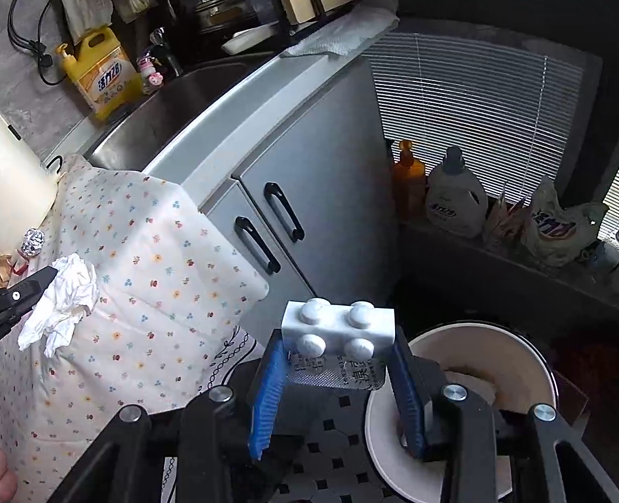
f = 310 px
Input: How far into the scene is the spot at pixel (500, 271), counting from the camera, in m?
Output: 0.725
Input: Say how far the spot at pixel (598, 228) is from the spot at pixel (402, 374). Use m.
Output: 0.696
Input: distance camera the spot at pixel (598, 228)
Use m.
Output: 0.450
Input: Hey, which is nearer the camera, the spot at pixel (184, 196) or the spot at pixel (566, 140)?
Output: spot at pixel (184, 196)
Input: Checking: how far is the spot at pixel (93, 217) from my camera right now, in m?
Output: 0.300
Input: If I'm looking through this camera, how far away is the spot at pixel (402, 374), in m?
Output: 0.085
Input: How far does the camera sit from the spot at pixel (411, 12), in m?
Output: 0.441
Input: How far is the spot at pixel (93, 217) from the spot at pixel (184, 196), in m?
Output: 0.131
